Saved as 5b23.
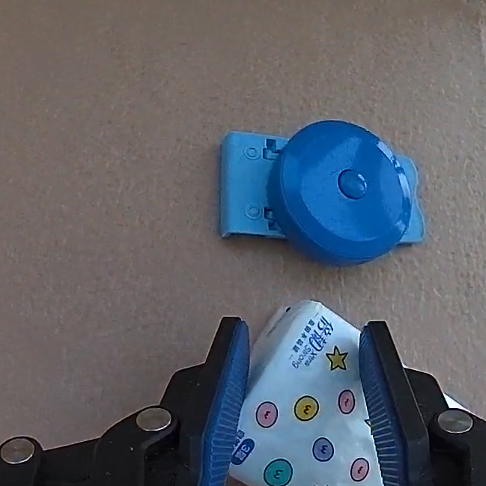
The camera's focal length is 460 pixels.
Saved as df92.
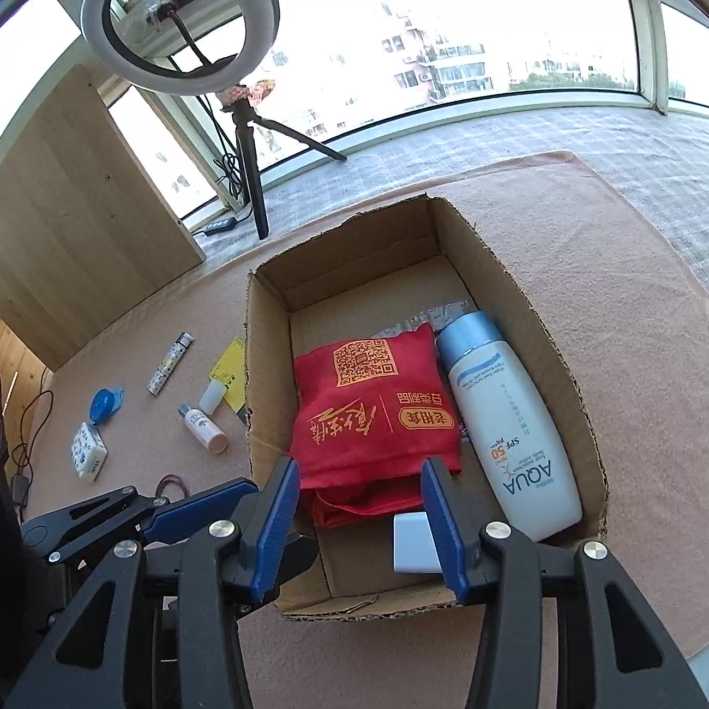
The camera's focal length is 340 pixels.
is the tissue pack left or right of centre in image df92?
left
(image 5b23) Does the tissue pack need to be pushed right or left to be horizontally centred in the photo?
left
